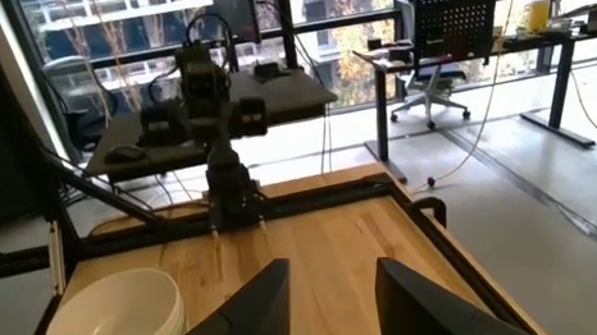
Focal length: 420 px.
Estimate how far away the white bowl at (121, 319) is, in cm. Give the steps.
True size: about 15.6 cm
Edge pixels: (54, 316), (184, 313)
Size in pixels = sqrt((184 - 54)^2 + (316 - 313)^2) = 130 px
Depth = focal length * true size / size in pixels = 420 * 15.6 / 130 = 50.4 cm
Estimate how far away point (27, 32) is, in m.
3.36
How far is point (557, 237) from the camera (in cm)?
211.7
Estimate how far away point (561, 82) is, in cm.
306.4
